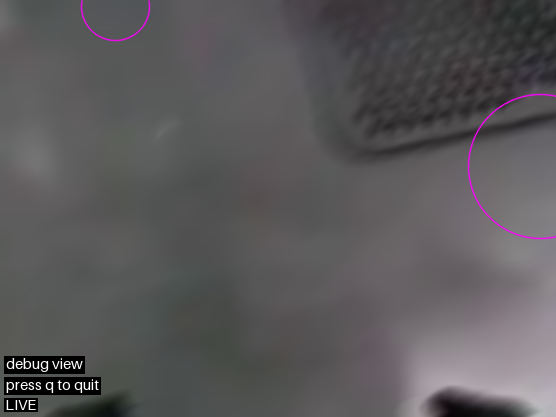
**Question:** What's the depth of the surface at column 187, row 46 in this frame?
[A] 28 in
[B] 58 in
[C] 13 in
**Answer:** [C] 13 in

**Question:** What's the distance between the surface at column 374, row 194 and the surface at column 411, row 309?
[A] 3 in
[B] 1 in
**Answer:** [A] 3 in

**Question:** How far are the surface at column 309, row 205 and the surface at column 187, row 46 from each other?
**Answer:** 4 in

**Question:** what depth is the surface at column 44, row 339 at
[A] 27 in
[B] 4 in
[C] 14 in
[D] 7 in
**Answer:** [C] 14 in

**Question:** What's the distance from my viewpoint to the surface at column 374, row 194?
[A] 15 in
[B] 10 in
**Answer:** [A] 15 in

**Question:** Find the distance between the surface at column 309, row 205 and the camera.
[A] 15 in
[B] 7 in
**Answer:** [A] 15 in

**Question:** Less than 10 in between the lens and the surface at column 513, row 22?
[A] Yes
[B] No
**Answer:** [B] No

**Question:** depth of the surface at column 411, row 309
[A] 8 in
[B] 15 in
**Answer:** [B] 15 in

